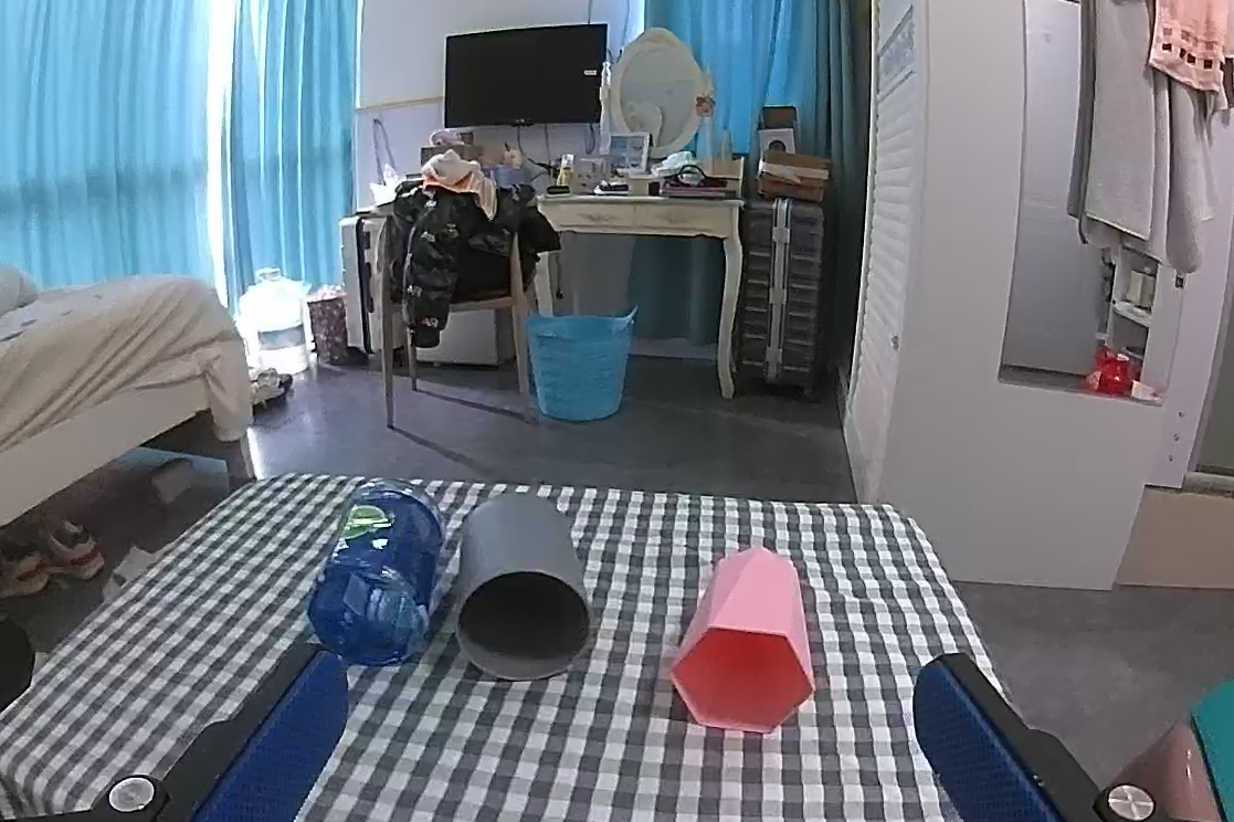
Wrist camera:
**To help a person at the camera spot the blue bottle at (372, 588), should I tell them it's left or right of the pink hexagonal cup?**
left

**If each had a box made to fit it snugly and you swapped their boxes, which would not fit in its new box, the pink hexagonal cup or the blue basket at (576, 354)?**
the blue basket

**Which appears later when sweeping across the photo from left to right, the blue bottle at (372, 588) or the pink hexagonal cup?**
the pink hexagonal cup

**Comparing the pink hexagonal cup with the blue basket at (576, 354), is it an error to call the pink hexagonal cup the smaller one?**
no

